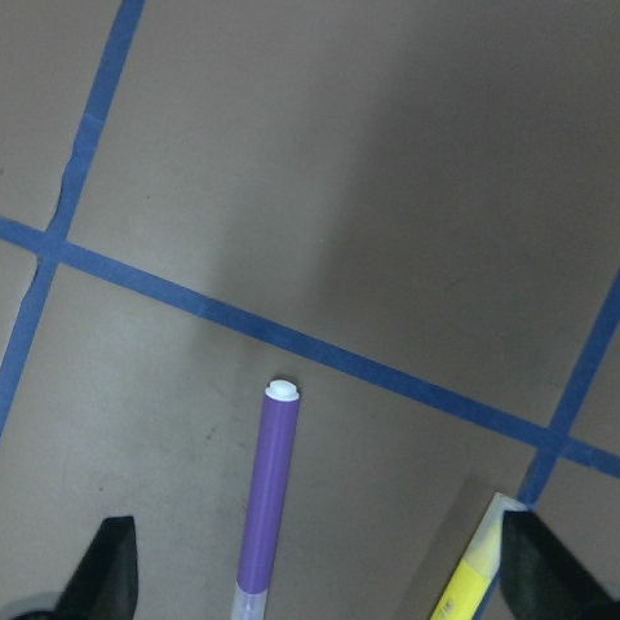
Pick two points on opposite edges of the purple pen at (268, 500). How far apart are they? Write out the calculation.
Physical size ~ 1.5 cm
Edge pixels: (249, 498), (283, 503)
Apparent size = sqrt((283 - 249)**2 + (503 - 498)**2) = 34 px
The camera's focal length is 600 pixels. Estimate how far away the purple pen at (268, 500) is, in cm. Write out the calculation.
Distance = focal length * physical size / apparent size = 600 * 1.5 / 34 = 26.5 cm
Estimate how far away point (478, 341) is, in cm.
26.6
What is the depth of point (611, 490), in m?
0.28
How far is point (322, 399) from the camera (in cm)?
27.2
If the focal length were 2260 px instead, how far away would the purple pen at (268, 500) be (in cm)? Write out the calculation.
Distance = focal length * physical size / apparent size = 2260 * 1.5 / 34 = 99.7 cm
